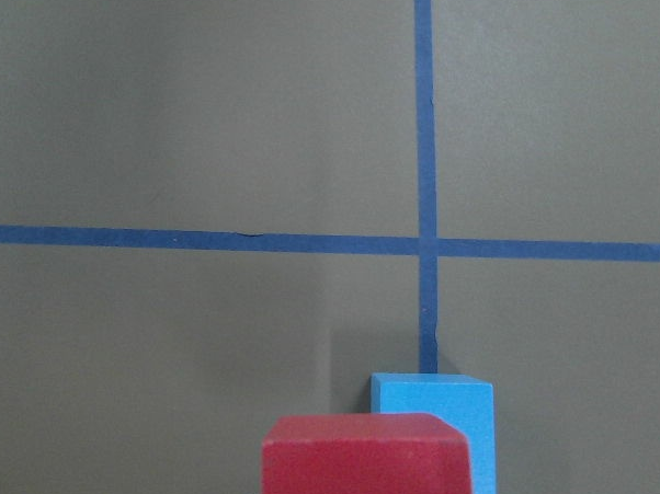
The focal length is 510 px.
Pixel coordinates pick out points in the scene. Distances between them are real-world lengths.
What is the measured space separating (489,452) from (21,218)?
258 millimetres

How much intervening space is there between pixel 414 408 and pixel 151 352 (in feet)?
0.455

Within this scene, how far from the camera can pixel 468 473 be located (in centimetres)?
13.0

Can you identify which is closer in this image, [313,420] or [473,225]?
[313,420]

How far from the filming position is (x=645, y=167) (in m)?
0.279

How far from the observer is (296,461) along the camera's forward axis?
5.19 inches

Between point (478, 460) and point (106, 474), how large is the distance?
18.1 centimetres

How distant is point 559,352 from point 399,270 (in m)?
0.092

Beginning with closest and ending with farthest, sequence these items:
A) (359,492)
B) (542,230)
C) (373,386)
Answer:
(359,492)
(373,386)
(542,230)

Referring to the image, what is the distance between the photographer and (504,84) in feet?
0.935

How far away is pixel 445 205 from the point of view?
275 mm

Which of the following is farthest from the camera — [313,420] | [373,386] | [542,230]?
[542,230]

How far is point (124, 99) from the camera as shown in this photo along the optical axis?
11.08 inches

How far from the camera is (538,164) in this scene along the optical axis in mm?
279

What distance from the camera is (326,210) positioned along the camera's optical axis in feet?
0.898

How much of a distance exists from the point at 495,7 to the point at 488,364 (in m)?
0.200

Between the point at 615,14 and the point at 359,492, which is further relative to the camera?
the point at 615,14

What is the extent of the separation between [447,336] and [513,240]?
6.3cm

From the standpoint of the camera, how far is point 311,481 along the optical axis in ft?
0.427

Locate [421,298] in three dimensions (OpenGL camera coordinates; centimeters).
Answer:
(4.8, -2.7, -26.8)

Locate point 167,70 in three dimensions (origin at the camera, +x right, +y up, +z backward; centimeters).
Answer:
(-9.1, 9.9, -28.4)

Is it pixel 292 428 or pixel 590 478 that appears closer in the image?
pixel 292 428

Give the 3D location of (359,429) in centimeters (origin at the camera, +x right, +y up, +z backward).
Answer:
(0.8, -5.1, -14.2)
